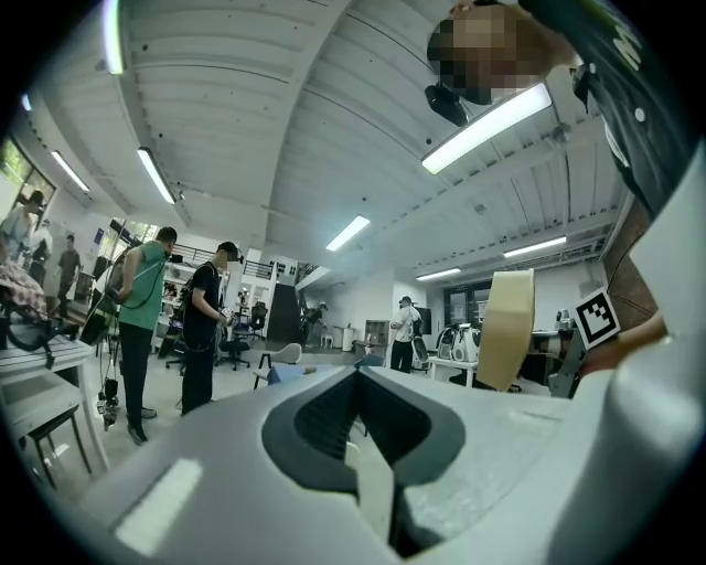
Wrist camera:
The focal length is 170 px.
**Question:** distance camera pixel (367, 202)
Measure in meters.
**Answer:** 2.300m

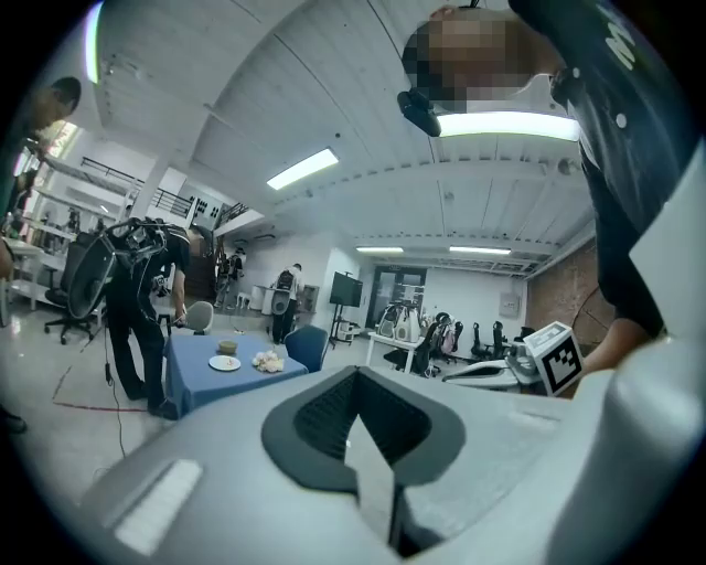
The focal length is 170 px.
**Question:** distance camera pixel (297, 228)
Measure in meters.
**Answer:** 4.382m

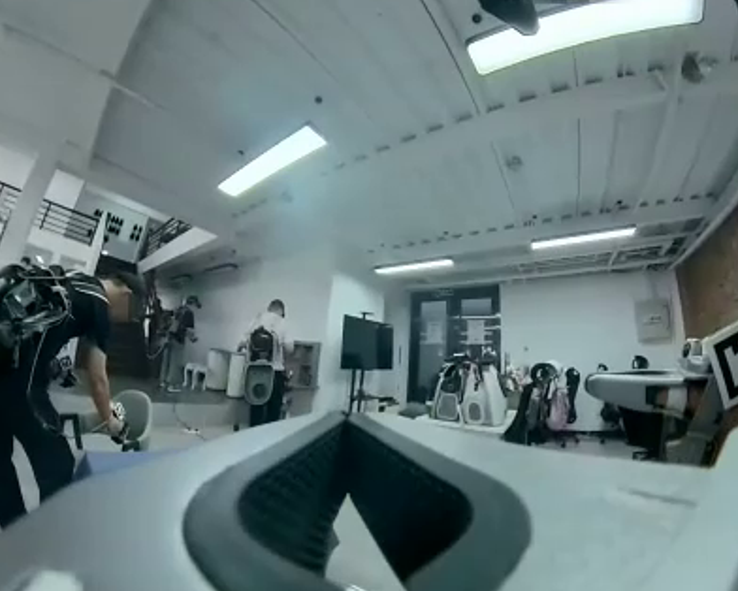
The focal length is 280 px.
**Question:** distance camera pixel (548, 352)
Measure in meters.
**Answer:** 4.217m

